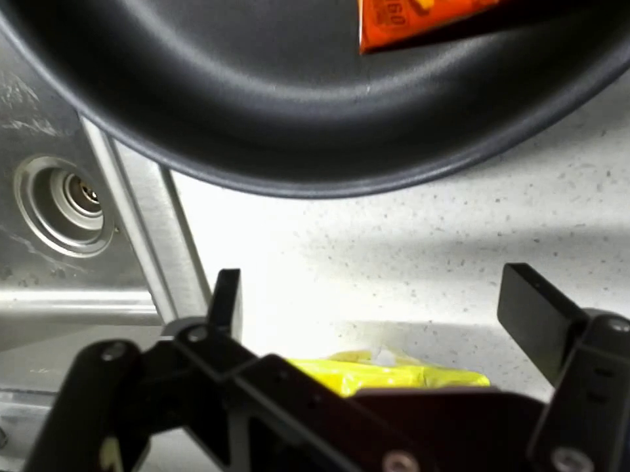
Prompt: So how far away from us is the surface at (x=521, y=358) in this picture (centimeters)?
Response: approximately 27.7 cm

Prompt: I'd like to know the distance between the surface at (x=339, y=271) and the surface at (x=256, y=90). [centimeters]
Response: approximately 11.1 cm

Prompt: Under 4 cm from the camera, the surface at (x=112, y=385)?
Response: nope

